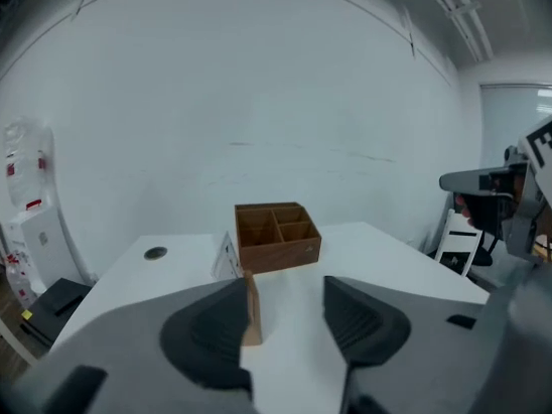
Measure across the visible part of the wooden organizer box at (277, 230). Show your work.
Real size: about 18.0 cm
Edges: (276, 203), (280, 269)
Apparent size = sqrt((280 - 276)^2 + (269 - 203)^2) = 66 px
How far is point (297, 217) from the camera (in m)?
0.460
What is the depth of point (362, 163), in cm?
82.2
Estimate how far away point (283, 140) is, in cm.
66.8
